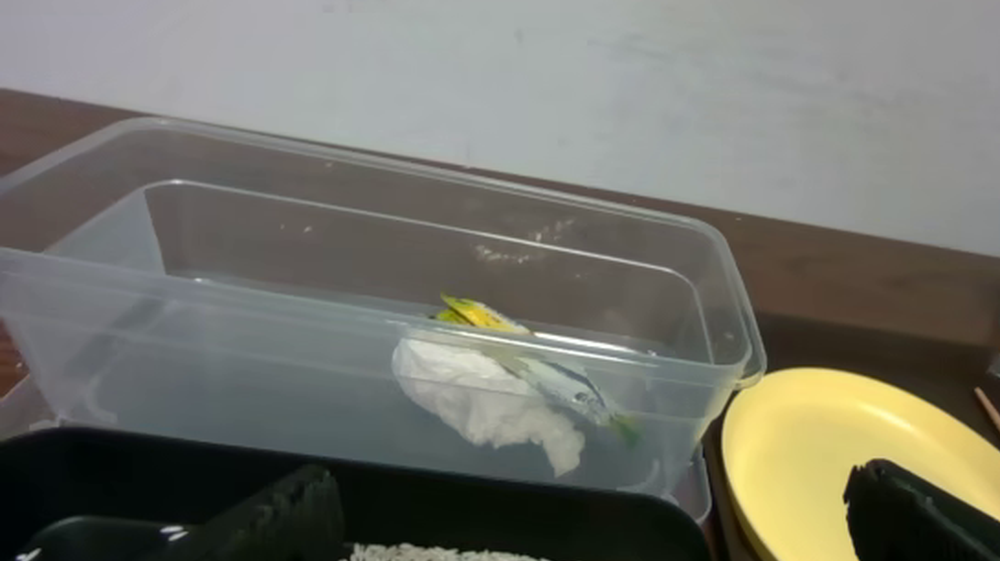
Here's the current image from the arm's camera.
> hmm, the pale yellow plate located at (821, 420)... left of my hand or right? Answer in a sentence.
The lateral correction needed for the pale yellow plate located at (821, 420) is to the right.
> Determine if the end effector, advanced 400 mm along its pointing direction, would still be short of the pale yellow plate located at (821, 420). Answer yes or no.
No.
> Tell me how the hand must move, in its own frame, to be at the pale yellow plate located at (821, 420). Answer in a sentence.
Go 142 mm to the right, 165 mm down and 223 mm forward.
